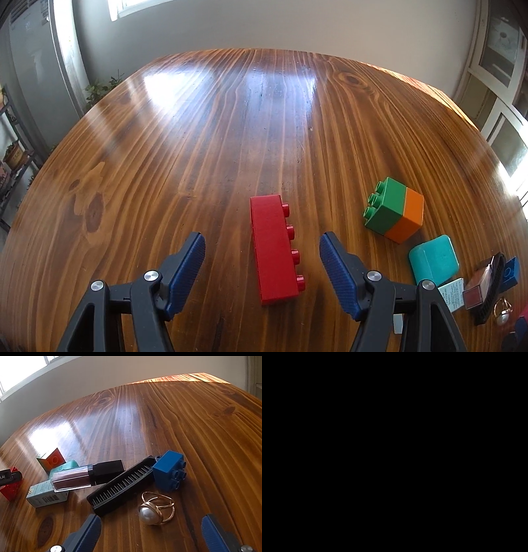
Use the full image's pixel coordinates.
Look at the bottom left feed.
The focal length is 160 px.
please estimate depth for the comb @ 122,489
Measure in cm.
17.2 centimetres
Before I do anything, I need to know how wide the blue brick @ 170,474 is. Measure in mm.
36 millimetres
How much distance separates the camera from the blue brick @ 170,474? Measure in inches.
6.2 inches
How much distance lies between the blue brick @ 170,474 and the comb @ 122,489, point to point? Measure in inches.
2.1 inches
